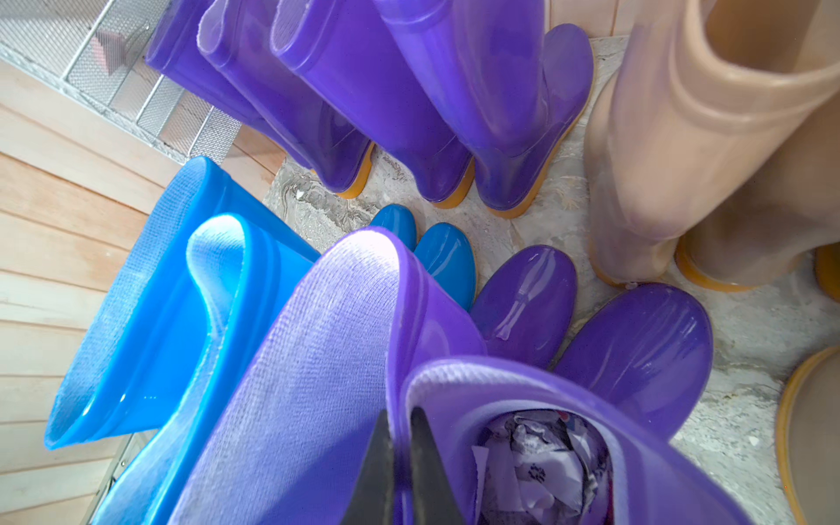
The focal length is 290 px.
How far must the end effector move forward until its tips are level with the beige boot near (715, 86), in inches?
Approx. 1.4 in.

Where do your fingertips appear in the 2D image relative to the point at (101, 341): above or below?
In the 2D image, the fingertips are below the point at (101, 341).

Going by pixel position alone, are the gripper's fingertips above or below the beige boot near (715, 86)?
In the image, the gripper's fingertips are below the beige boot near (715, 86).

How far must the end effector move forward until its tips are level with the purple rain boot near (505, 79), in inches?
Approx. 7.3 in.

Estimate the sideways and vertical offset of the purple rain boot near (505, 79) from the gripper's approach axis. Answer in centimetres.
You'd move 7.3 cm to the right and 10.2 cm up.

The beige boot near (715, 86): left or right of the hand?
I'm going with right.

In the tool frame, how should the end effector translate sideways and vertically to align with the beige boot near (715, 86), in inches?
Aligning the claw with the beige boot near (715, 86) in the end effector's frame takes 3.6 in to the right and 3.6 in up.

